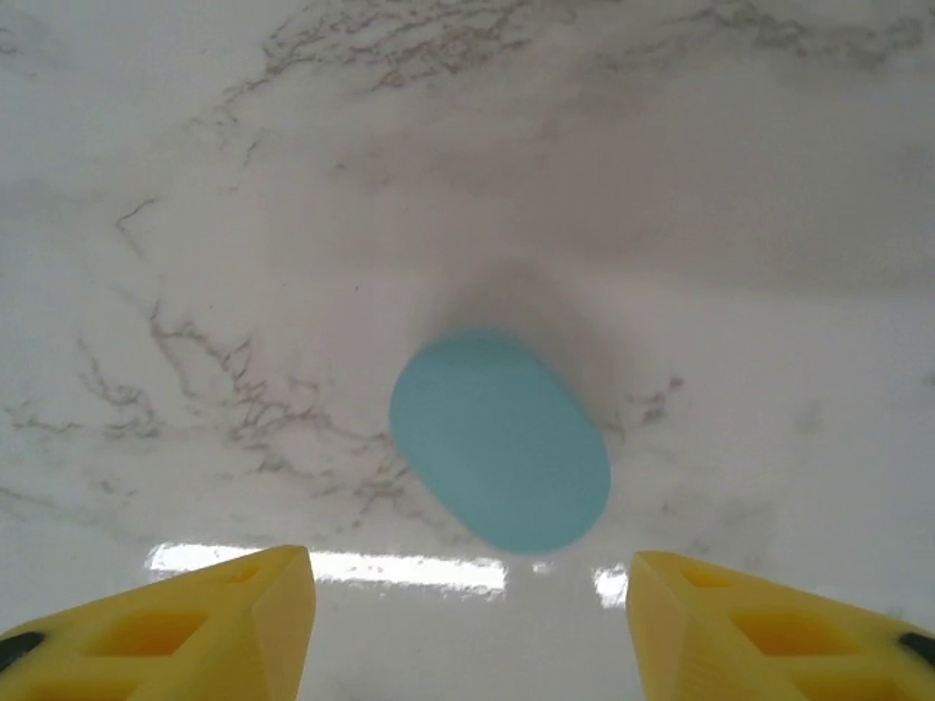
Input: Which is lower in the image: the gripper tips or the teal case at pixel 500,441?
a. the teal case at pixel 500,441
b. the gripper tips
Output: b
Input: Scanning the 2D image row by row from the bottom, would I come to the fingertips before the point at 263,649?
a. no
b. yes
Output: a
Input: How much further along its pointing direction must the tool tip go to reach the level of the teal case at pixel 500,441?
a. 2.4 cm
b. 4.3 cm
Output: b
